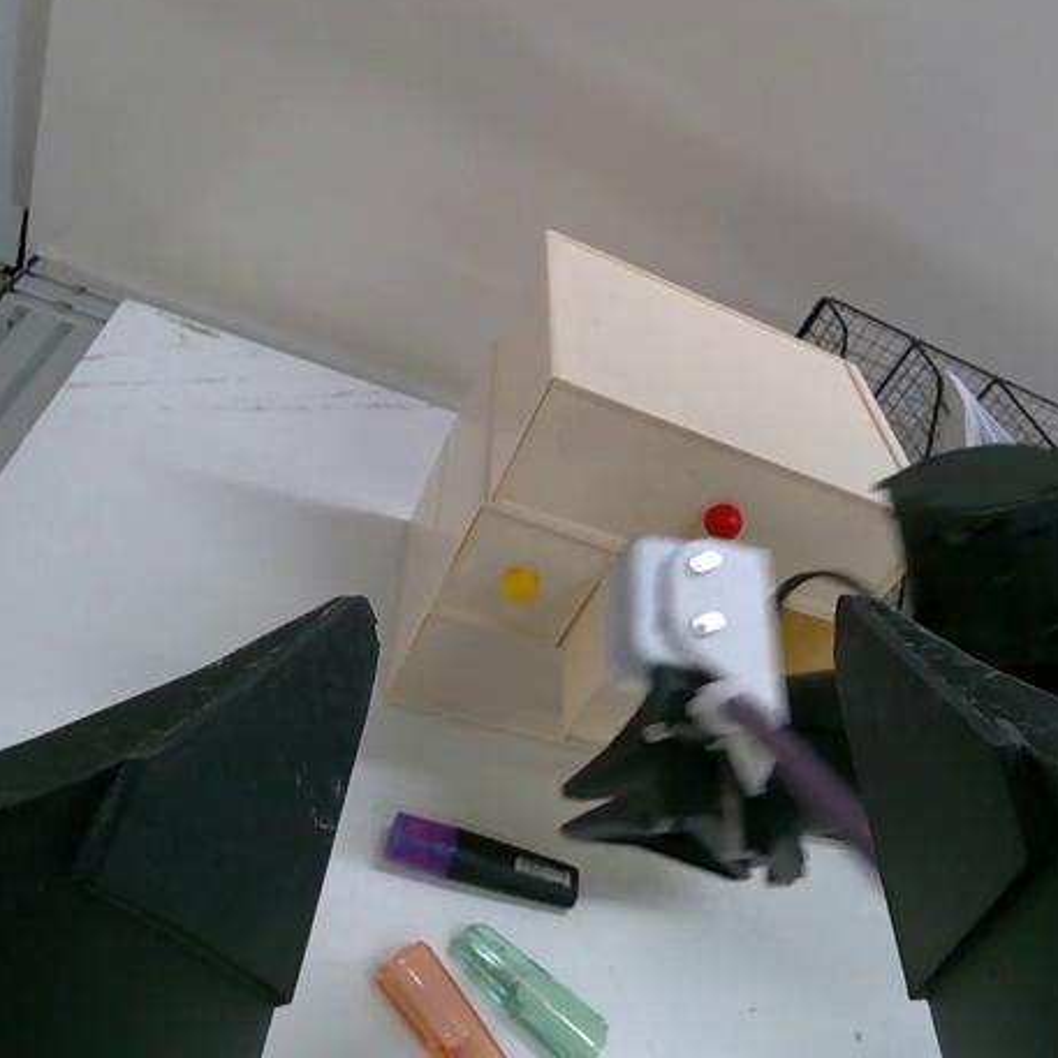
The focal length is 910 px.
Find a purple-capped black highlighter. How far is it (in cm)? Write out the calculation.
Pixel: (429, 848)
Endpoints: (390, 836), (577, 890)
Span in pixels = sqrt((577 - 390)^2 + (890 - 836)^2) = 195 px
Actual span: about 10.4 cm
Depth = focal length * actual span / span in pixels = 910 * 10.4 / 195 = 48.5 cm
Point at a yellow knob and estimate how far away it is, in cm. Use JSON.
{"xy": [522, 584], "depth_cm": 47.3}
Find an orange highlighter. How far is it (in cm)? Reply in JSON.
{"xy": [413, 978], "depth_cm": 40.6}
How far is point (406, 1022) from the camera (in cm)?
40.3
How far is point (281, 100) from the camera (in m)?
0.640
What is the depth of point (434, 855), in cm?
45.5
